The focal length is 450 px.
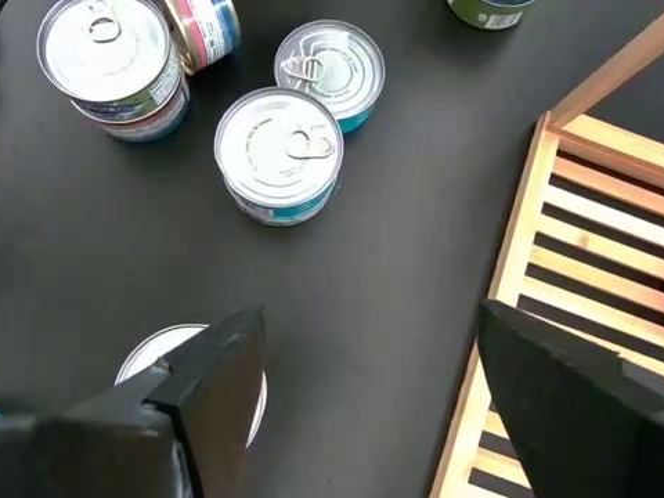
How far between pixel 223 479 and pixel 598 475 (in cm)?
6.0

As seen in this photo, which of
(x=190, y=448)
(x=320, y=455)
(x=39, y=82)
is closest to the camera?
(x=190, y=448)

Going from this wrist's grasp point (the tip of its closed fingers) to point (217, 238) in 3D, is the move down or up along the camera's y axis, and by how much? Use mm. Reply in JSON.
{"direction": "up", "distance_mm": 27}

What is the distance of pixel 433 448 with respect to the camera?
0.335m

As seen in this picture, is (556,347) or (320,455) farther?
(320,455)

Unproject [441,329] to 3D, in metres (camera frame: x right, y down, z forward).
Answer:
(0.085, 0.063, 0.354)

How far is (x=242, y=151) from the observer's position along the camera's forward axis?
300mm

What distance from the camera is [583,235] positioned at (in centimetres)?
37.6

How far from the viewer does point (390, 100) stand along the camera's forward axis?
1.278 ft

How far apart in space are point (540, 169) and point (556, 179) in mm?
30

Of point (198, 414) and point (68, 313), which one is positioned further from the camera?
point (68, 313)

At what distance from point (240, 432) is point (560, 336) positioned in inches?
2.48

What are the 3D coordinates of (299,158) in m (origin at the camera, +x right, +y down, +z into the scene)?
(-0.022, -0.061, 0.302)

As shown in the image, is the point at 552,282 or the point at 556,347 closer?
the point at 556,347

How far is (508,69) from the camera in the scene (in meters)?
0.406

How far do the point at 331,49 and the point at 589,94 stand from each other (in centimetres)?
19.3

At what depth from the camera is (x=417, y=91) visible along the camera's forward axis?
1.291ft

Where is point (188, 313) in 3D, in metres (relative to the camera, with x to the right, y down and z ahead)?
(-0.109, 0.049, 0.339)

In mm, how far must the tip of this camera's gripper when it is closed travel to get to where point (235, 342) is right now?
36

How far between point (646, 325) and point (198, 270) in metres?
0.358

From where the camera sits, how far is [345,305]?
1.151 feet

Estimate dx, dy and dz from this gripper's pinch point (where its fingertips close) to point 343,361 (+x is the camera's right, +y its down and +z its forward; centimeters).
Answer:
(0.2, 6.7, 23.2)

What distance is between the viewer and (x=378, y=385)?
13.41 inches

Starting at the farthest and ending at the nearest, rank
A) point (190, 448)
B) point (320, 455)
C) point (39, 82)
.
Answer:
1. point (39, 82)
2. point (320, 455)
3. point (190, 448)

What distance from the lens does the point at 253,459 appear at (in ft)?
1.055

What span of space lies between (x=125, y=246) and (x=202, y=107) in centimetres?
13.2

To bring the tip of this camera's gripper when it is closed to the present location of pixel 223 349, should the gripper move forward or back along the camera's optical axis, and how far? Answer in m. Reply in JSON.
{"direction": "back", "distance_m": 0.030}
